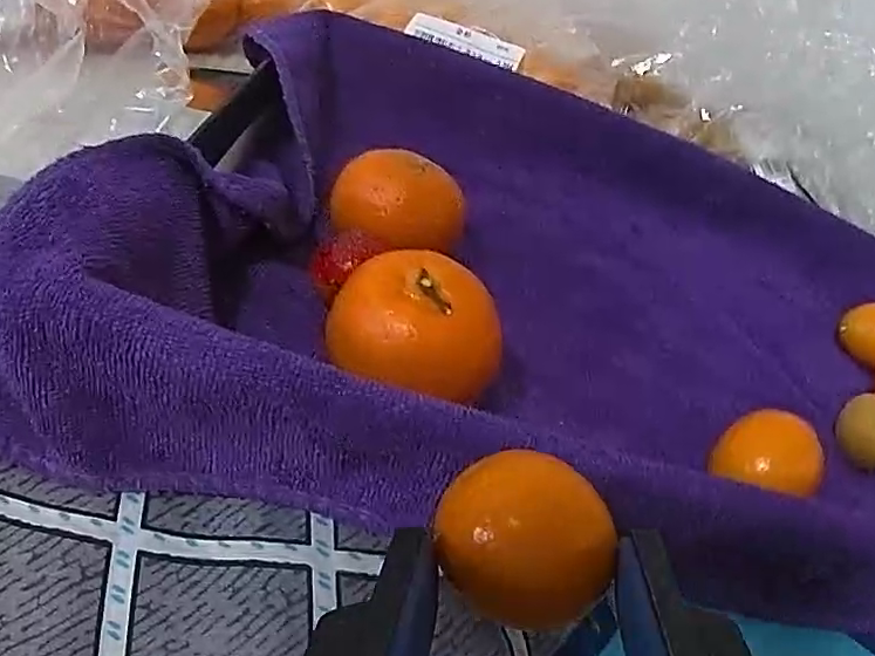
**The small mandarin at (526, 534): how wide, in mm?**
I'd say 31 mm.

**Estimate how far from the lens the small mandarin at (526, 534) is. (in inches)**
Approximately 4.5 in.

